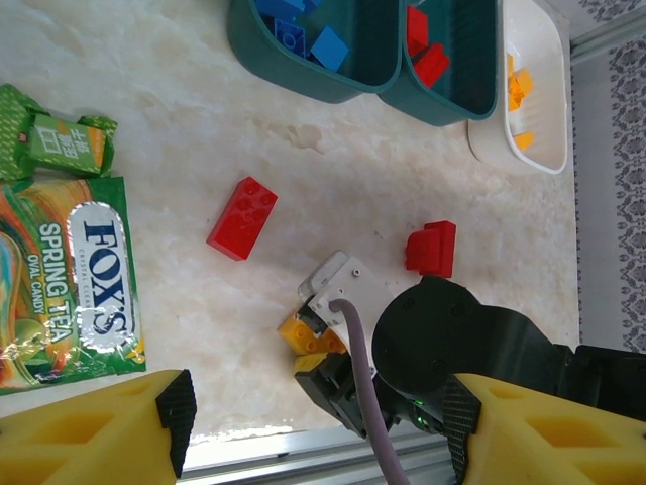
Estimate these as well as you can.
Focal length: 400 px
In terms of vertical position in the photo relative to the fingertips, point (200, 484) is further down.
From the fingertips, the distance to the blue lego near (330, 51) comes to 35.6 centimeters.
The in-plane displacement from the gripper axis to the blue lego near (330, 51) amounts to 1.0 centimeters right and 7.3 centimeters up.
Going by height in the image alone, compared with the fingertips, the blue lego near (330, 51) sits higher.
